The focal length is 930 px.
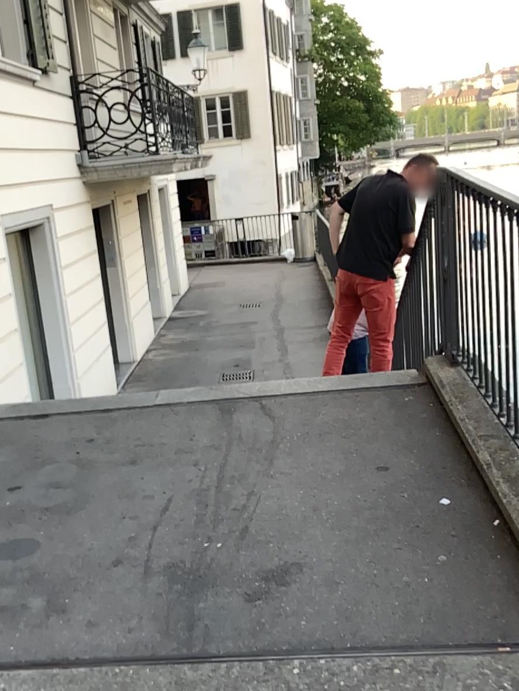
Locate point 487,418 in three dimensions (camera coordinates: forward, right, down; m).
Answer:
(3.96, 0.96, 0.31)

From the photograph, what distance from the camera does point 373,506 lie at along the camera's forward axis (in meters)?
3.66

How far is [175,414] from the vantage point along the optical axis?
16.1 feet

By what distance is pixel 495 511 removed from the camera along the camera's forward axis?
11.8 feet

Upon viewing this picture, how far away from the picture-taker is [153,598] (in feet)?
10.1

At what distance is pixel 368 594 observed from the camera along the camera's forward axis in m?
3.03

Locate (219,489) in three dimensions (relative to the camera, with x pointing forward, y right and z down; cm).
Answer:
(391, -17, 61)

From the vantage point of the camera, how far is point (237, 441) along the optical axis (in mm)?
4442

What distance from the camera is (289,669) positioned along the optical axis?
8.68 feet

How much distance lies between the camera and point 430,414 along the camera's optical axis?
15.3ft

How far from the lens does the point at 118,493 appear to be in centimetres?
394
